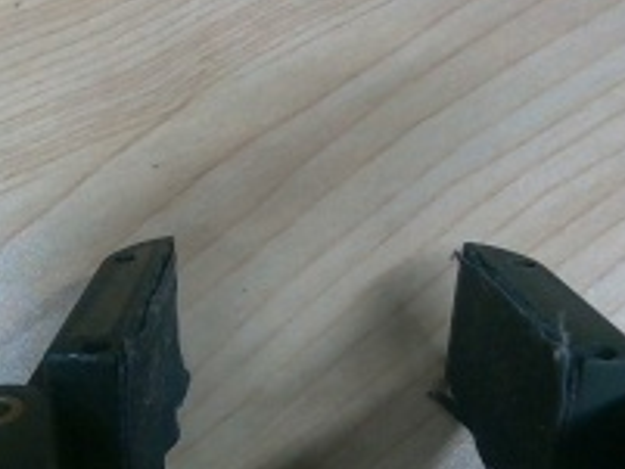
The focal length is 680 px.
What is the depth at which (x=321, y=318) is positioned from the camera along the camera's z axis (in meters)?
0.112

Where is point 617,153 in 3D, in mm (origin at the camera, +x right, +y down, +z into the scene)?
(55, -15, 130)

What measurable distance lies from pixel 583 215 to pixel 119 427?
9.1cm

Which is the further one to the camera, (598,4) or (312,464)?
(598,4)

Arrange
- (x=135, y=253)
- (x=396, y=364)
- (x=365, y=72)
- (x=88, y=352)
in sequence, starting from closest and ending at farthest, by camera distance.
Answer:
1. (x=88, y=352)
2. (x=135, y=253)
3. (x=396, y=364)
4. (x=365, y=72)

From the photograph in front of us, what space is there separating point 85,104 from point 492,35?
8.0cm

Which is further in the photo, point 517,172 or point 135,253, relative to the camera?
point 517,172

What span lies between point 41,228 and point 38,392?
53mm

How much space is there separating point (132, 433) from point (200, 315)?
1.62 inches

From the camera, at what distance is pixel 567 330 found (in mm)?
74

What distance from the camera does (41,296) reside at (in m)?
0.109

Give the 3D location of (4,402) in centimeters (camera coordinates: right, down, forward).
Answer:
(-3.2, 1.7, 6.7)

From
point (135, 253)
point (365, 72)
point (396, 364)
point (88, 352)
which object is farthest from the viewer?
point (365, 72)

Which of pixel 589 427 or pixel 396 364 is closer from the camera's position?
pixel 589 427

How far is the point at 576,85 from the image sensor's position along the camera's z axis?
0.135 meters

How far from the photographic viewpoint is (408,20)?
137mm

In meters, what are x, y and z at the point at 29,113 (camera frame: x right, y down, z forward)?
(-0.052, -0.022, 0.122)

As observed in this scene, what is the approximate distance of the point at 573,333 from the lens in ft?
0.240

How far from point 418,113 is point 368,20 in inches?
0.89

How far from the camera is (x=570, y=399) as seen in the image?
0.070 meters

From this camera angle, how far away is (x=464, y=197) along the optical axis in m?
0.123

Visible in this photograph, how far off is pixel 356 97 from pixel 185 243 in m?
0.043

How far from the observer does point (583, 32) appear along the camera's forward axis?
14.0 cm
